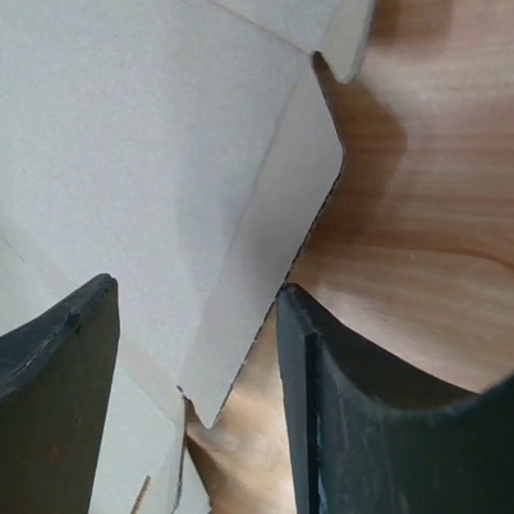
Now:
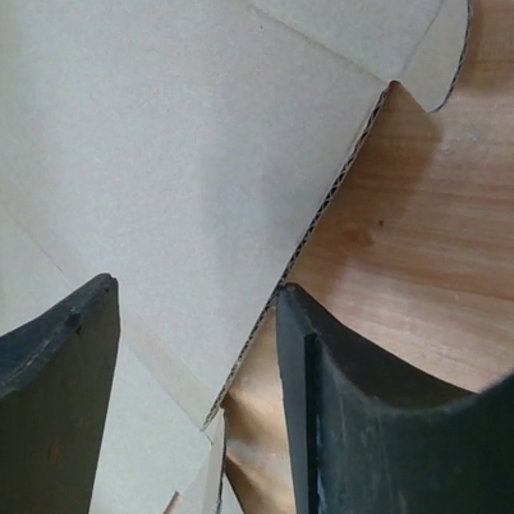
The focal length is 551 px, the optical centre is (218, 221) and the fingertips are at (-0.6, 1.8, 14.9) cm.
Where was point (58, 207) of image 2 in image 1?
[19, 199]
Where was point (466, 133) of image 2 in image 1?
[406, 82]
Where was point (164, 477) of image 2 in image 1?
[135, 462]
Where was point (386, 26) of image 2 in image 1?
out of view
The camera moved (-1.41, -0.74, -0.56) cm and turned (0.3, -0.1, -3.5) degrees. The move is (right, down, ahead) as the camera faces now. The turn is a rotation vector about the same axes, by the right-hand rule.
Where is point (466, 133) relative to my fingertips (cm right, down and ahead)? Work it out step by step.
In image 1: (406, 82)
Lens distortion: small
With the camera's turn undone = (406, 82) rotated by (-0.3, 0.1, 3.5) degrees = (415, 97)
Shift in x = 415 - 466 = -51 px
Pixels from centre = 415 - 218 = 197 px
Depth = (focal length * move right - pixels from centre * move ahead) / shift = (551 * (-1.41) - 197 * (-0.56)) / (-51) = (-776.91 - (-110.32)) / (-51) = -666.59 / (-51) = 13.1 cm
Right of the camera = (x - centre x) * depth / focal length = (466 - 218) * 13.1 / 551 = 5.9 cm
Down from the camera = (y - centre y) * depth / focal length = (133 - 221) * 13.1 / 551 = -2.1 cm
Offset = (right, down, depth) - fingertips = (5.9, -2.1, 13.1) - (-0.6, 1.8, 14.9) = (6.5, -3.9, -1.8) cm
Is that point where the fingertips would close? no
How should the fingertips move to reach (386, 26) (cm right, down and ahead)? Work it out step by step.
In image 1: out of view, so can't triangulate
Estimated depth ~ 13.7 cm
Right of the camera = (x - centre x) * depth / focal length = (386 - 218) * 13.7 / 551 = 4.2 cm
Down from the camera = (y - centre y) * depth / focal length = (26 - 221) * 13.7 / 551 = -4.8 cm
Offset = (right, down, depth) - fingertips = (4.2, -4.8, 13.7) - (-0.6, 1.8, 14.9) = (4.8, -6.6, -1.2) cm
Is that point where the fingertips would close? no
